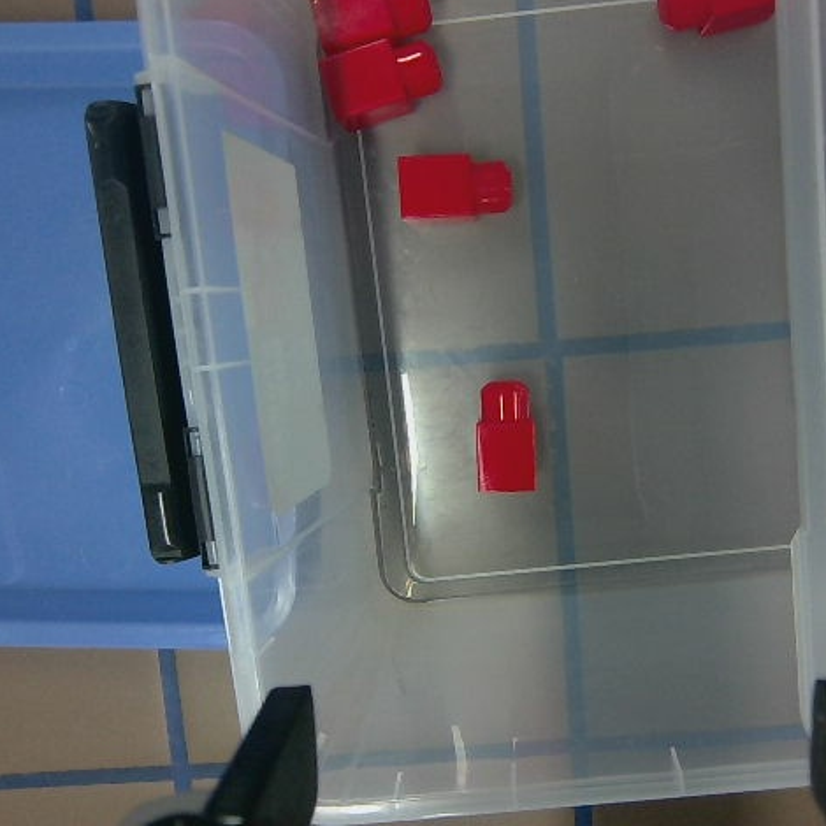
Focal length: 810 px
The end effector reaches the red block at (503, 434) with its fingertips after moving 1.0 cm left, 1.3 cm up and 26.8 cm forward.
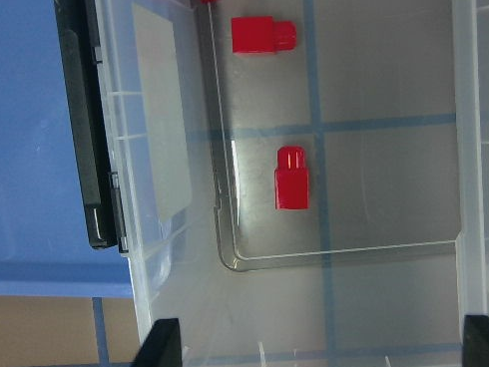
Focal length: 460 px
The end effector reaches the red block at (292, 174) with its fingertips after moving 0.6 cm left, 1.5 cm up and 26.6 cm forward.
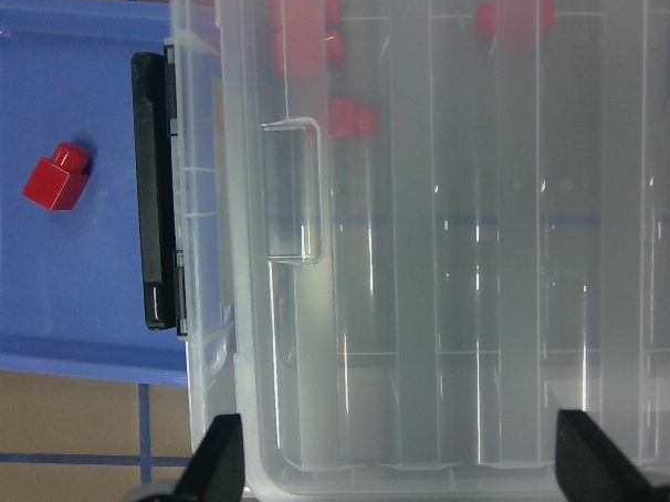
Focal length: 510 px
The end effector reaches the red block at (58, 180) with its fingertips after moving 27.5 cm left, 7.5 cm up and 29.5 cm forward.
